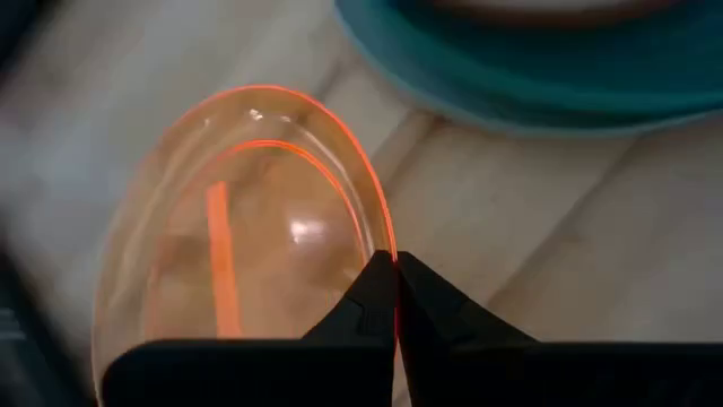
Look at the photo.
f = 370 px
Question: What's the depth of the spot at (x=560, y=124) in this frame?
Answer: 6.0 in

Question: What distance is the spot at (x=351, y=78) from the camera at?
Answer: 7.3 in

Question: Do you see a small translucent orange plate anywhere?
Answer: Yes

